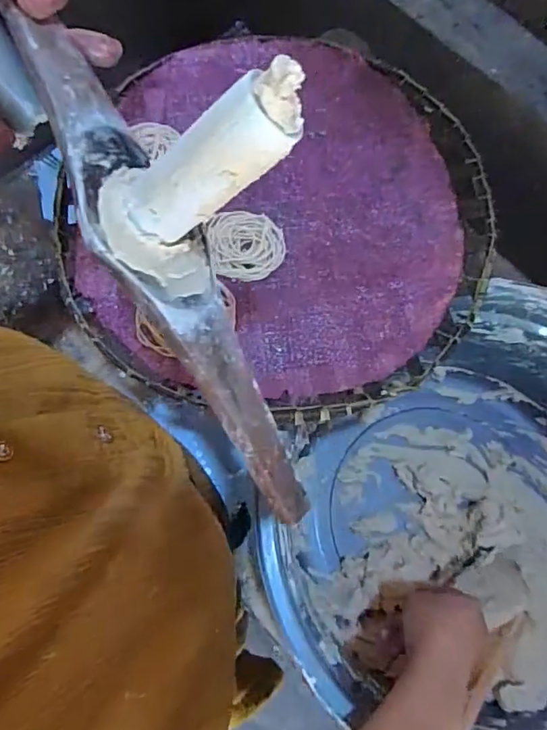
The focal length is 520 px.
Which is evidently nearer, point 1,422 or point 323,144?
point 1,422

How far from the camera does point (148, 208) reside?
23.1 centimetres

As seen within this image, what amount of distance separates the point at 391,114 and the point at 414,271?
0.171m

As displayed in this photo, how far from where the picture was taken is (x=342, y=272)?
1.472 feet

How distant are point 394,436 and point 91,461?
16.17 inches

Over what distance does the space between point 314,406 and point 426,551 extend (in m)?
0.277

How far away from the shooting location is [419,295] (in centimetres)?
43.6

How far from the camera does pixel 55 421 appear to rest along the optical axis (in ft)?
0.933

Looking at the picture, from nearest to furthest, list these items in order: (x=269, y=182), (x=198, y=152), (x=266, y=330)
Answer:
(x=198, y=152), (x=266, y=330), (x=269, y=182)

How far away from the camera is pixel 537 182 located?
1.948ft

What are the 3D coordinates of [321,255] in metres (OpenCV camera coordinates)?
(0.042, -0.096, 0.456)

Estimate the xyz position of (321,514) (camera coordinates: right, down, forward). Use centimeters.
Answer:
(5.3, 16.7, 58.4)

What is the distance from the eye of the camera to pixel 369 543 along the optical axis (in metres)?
0.578

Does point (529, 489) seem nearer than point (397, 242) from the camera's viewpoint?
No

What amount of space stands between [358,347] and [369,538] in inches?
10.25

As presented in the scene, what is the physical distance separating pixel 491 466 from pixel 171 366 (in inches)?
16.15

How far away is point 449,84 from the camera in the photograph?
1.984 ft

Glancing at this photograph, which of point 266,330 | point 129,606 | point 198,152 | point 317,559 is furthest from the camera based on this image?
point 317,559

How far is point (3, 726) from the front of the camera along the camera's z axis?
0.172 metres

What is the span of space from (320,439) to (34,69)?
46.2 cm

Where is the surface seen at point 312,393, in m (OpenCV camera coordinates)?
(0.031, 0.022, 0.411)

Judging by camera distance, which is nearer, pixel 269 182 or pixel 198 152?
pixel 198 152

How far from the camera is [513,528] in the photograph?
563 mm
